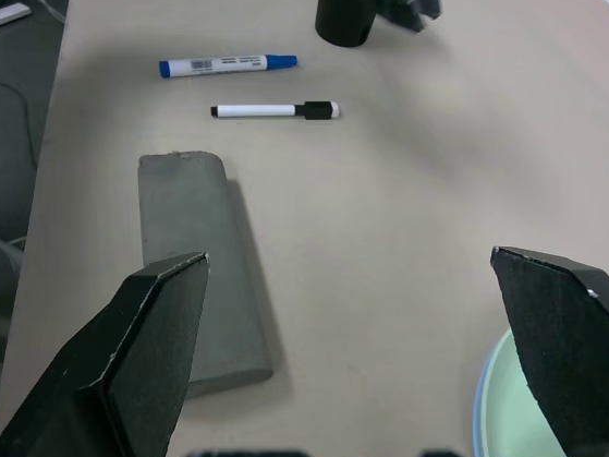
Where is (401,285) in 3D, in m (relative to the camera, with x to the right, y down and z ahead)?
(0.064, 0.038, 0.285)

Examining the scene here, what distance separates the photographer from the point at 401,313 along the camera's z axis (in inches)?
10.71

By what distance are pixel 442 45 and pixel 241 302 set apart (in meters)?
0.393

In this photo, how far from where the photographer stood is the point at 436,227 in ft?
1.064

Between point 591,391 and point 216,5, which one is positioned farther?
point 216,5

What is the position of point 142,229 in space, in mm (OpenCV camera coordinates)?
(-98, 1, 258)

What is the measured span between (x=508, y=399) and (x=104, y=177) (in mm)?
287

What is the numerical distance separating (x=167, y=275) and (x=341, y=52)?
404 mm

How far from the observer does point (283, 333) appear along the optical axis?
249 mm

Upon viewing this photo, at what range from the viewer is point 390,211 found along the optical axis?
32.4 cm

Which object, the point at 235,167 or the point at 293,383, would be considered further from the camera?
the point at 235,167

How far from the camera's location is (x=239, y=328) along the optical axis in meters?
0.235

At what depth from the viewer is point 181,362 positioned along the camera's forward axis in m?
0.085

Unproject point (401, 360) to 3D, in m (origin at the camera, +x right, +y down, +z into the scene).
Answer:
(0.057, 0.077, 0.253)

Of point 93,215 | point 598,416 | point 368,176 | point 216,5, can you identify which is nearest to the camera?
point 598,416

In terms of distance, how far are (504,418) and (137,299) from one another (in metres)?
0.238

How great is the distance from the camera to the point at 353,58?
43.2cm

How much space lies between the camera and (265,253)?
27.7 centimetres

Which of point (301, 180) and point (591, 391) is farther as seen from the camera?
point (301, 180)

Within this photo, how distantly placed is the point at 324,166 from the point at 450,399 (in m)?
0.186

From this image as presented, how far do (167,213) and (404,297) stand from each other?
0.160 metres

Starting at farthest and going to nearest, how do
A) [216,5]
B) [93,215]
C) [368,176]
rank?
[216,5] → [368,176] → [93,215]

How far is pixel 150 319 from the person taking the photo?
0.070 metres
